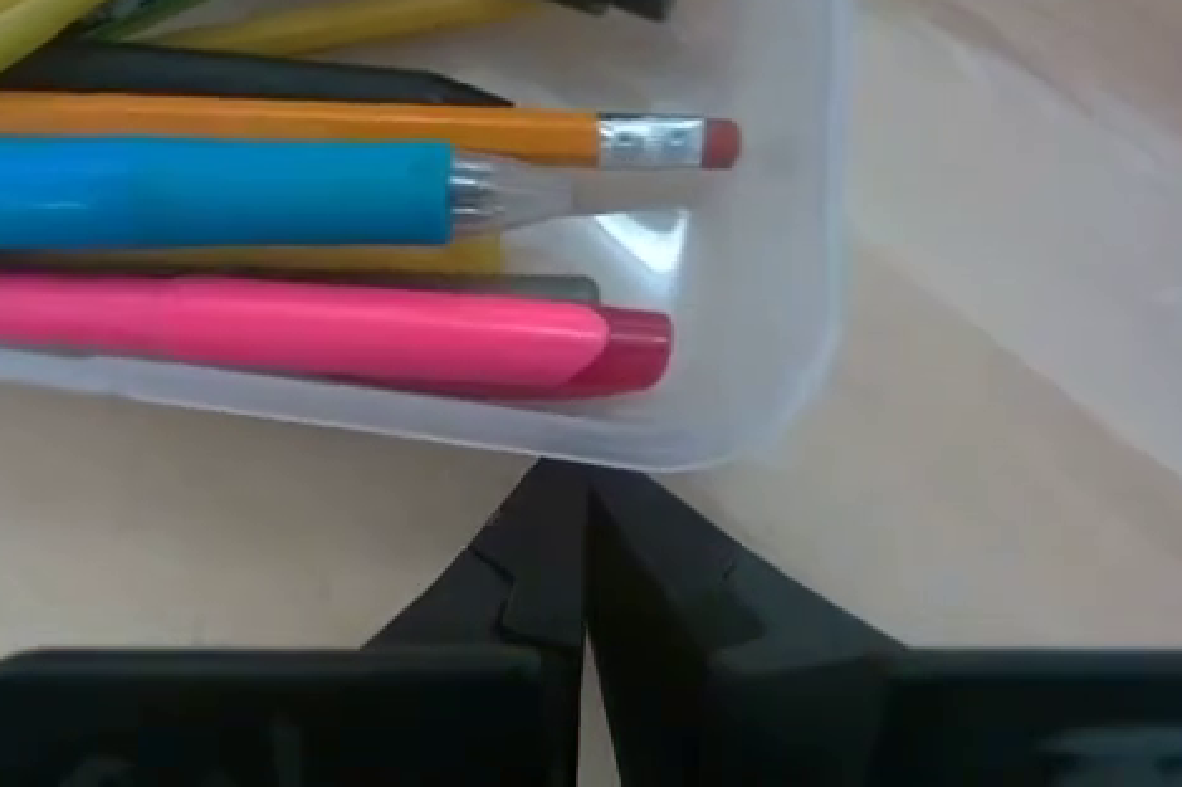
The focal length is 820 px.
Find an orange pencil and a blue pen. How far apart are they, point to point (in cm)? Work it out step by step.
Orange pencil: at (275, 121), depth ≈ 10.2 cm
Blue pen: at (74, 187), depth ≈ 9.3 cm
Difference across the image ≈ 2.3 cm
Depth difference = 10.2 − 9.3 = 0.9 cm
Distance = √(difference across the image² + depth difference²) = √(2.3² + 0.9²) = 2.5 cm
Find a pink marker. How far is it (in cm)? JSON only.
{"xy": [174, 323], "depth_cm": 9.4}
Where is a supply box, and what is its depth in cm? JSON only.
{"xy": [780, 360], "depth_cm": 11.1}
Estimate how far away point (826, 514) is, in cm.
10.6
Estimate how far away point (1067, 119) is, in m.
0.119
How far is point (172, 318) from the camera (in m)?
0.094
